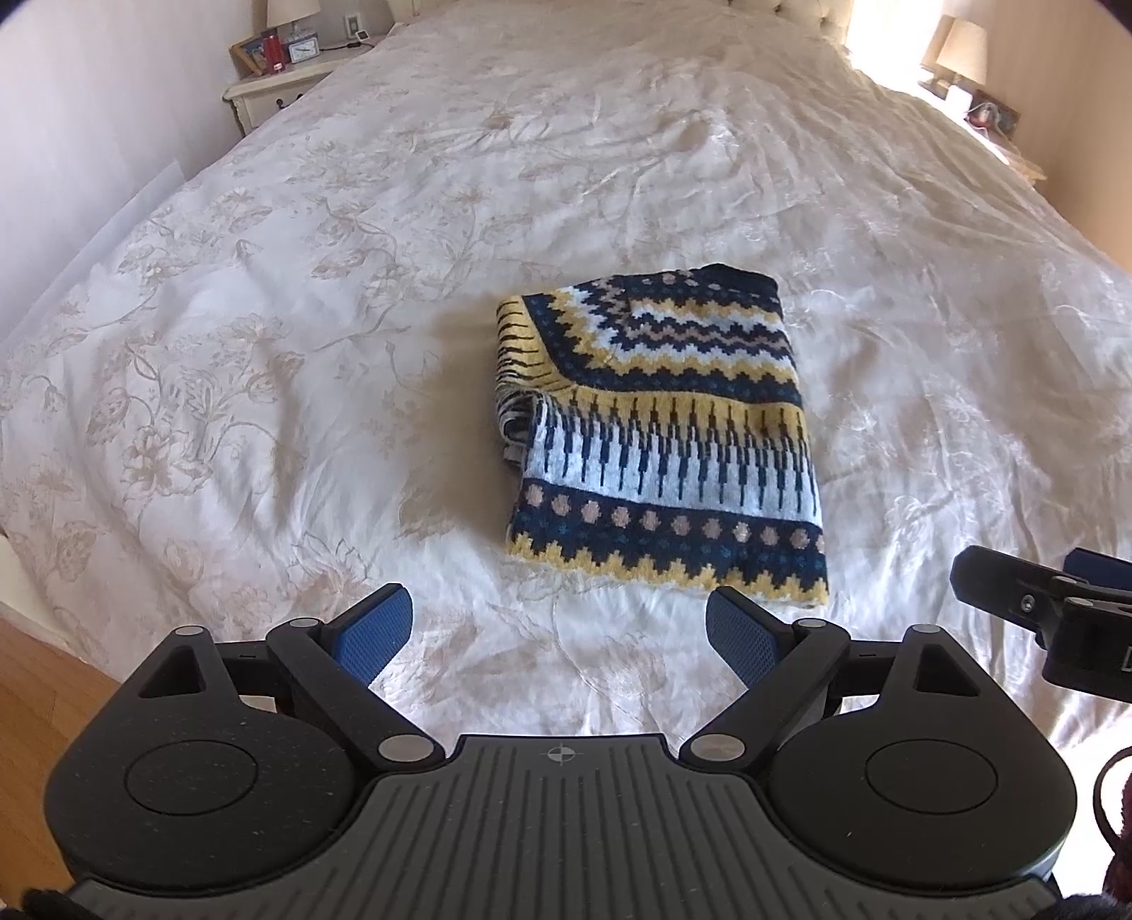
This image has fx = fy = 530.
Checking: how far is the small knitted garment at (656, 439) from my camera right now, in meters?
0.305 m
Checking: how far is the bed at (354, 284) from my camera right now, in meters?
0.445 m
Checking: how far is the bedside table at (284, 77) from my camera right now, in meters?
1.174 m
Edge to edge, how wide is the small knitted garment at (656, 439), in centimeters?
19.6 cm
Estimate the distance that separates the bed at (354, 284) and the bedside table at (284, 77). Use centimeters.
150.4 cm
